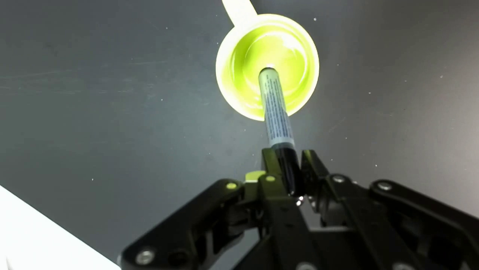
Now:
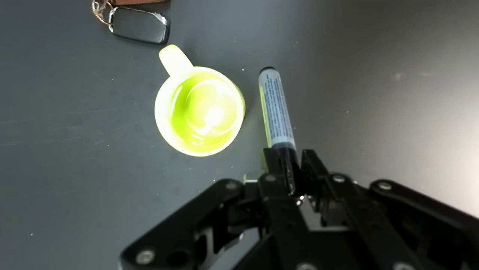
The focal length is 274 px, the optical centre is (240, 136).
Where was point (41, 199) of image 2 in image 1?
[98, 149]
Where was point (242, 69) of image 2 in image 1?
[314, 18]
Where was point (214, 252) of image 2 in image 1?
on the gripper
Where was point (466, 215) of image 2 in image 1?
on the gripper
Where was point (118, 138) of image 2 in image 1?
[172, 93]
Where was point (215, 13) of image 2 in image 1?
out of view
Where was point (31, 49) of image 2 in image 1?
out of view
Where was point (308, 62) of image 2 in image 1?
[399, 11]
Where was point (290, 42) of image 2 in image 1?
out of view
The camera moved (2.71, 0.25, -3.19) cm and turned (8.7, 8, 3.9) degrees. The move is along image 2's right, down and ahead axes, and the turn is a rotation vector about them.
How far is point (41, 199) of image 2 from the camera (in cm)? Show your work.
Match in image 1: (98, 149)
Lens distortion: small
With the camera's turn undone = (98, 149) rotated by (-8.7, -8, -3.9) degrees = (44, 207)
Parallax in y = 207 − 199 = 8 px, too small to triangulate
Estimated depth ≈ 39.5 cm
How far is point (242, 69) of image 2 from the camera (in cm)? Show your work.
Match in image 1: (314, 18)
Lens distortion: small
With the camera's turn undone = (314, 18) rotated by (-8.7, -8, -3.9) degrees = (265, 64)
Parallax in x = 265 − 242 = 23 px
Pixels from centre = 265 − 240 = 25 px
Depth = (focal length × move right − pixels from centre × move ahead) ÷ parallax = (274 × 2.71 − 25 × (-3.19)) ÷ 23 = (742.54 − (-79.75)) ÷ 23 = 822.29 ÷ 23 = 35.8 cm
